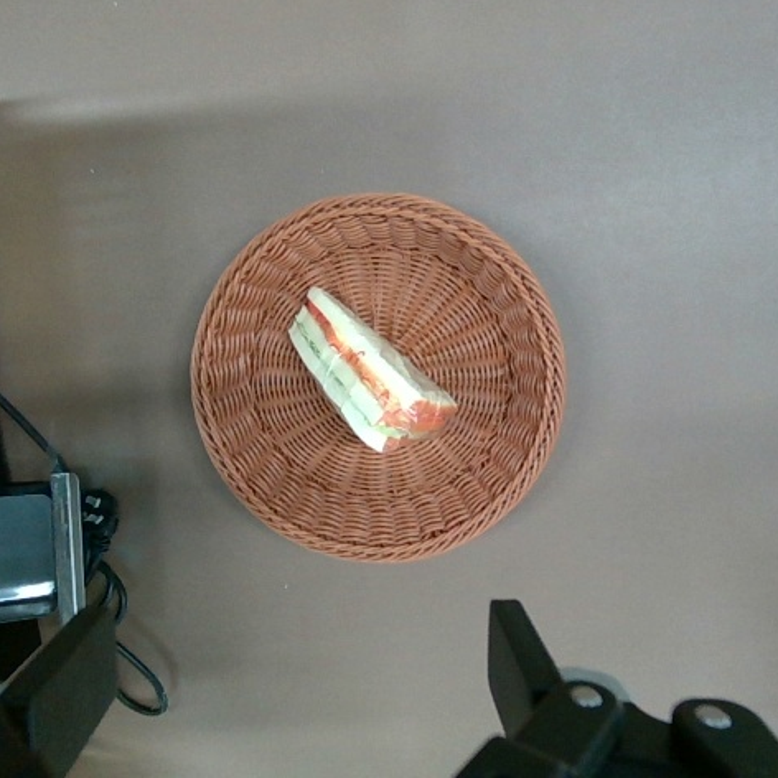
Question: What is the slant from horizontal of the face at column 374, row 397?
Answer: 41°.

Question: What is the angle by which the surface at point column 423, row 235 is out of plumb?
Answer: 26°.

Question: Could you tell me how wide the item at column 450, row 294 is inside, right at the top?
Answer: 27.4 cm.

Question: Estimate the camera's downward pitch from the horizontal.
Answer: 80°.

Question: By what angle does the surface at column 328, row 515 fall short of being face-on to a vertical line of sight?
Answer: 56°.

